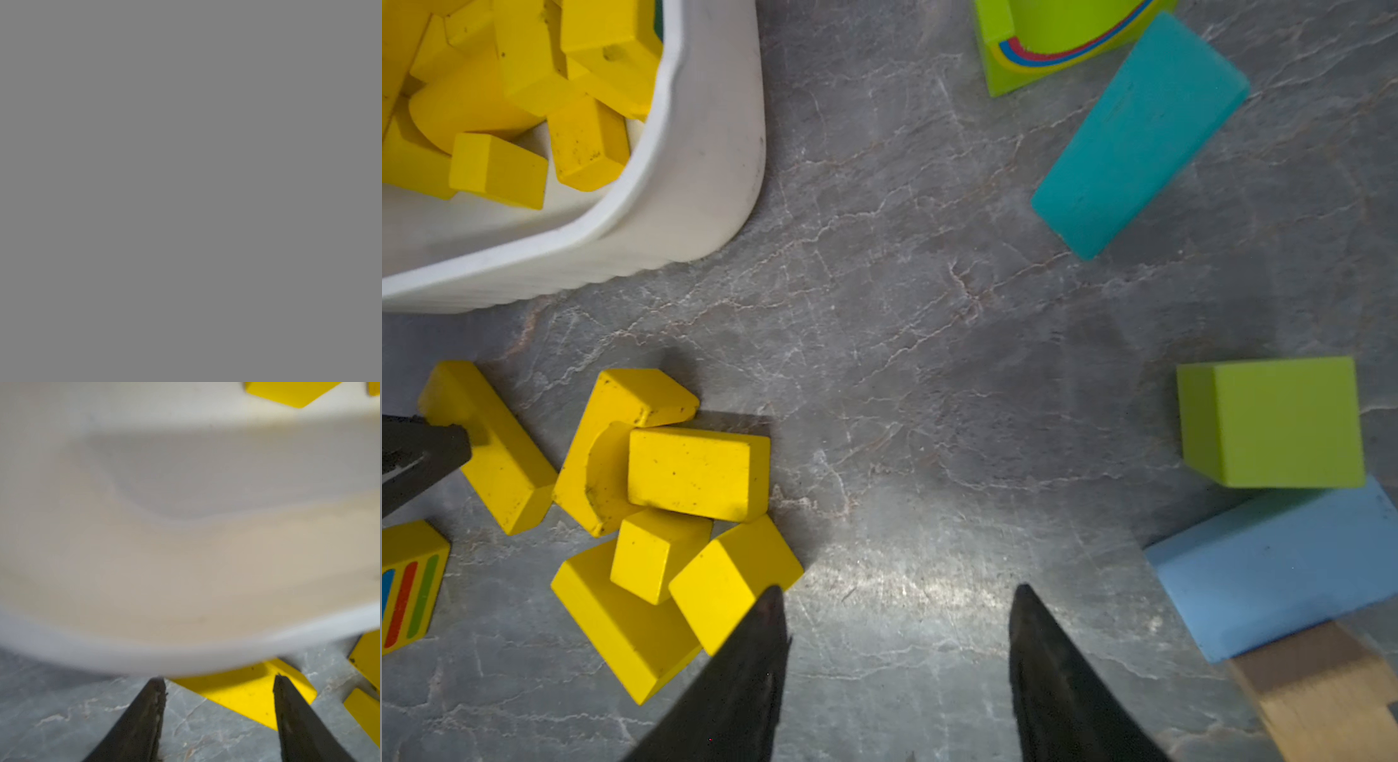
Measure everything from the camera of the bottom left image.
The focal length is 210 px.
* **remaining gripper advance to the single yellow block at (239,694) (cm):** 0.9
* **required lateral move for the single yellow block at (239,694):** right
